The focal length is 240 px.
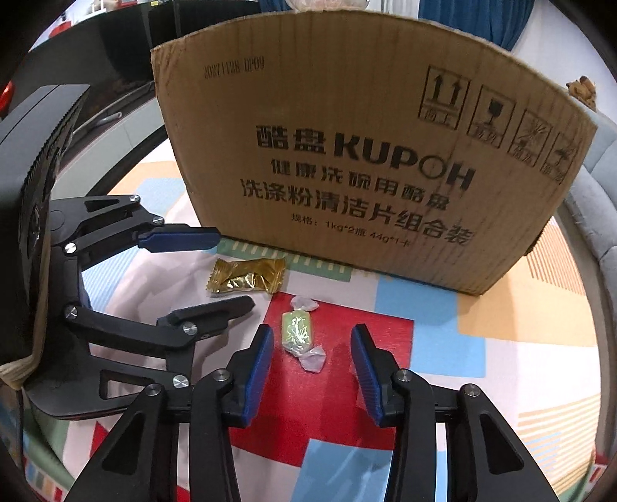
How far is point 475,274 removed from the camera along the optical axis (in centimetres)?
12.8

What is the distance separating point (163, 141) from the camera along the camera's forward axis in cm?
105.8

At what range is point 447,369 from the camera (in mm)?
123

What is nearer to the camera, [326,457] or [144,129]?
[326,457]

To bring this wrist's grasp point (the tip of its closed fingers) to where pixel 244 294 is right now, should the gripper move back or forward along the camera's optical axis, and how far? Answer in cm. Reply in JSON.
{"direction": "forward", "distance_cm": 2.6}

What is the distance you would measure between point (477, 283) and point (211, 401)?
164 millimetres

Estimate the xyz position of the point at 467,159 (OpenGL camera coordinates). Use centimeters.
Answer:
(6.5, 4.4, -7.6)

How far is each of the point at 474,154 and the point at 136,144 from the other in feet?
4.611

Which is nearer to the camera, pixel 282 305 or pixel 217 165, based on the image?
pixel 217 165

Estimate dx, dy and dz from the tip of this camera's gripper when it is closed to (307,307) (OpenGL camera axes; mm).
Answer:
(-4, 11, -14)

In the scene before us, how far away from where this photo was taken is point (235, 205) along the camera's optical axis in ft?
0.470

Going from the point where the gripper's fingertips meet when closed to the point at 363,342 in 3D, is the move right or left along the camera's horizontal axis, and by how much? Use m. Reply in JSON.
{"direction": "right", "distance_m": 0.021}

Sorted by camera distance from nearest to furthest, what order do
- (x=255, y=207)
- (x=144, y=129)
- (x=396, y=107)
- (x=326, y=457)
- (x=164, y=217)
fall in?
(x=396, y=107) → (x=326, y=457) → (x=255, y=207) → (x=164, y=217) → (x=144, y=129)

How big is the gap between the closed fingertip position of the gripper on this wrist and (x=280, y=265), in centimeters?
5.2

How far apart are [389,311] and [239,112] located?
0.467ft

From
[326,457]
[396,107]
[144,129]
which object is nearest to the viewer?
[396,107]

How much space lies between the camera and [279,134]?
9.5 centimetres

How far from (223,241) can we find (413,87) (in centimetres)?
16.6

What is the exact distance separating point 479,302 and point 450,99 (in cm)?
14.6

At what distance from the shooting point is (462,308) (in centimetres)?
14.6

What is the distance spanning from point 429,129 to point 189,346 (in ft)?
0.463

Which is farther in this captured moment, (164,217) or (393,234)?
(164,217)

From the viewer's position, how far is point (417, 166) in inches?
3.49

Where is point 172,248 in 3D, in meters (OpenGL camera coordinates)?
(-0.090, 0.012, -0.136)

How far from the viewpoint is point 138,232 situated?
0.375ft

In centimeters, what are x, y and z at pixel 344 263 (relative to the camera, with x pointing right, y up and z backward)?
(2.3, 0.2, -16.6)

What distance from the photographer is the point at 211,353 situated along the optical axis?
0.131m
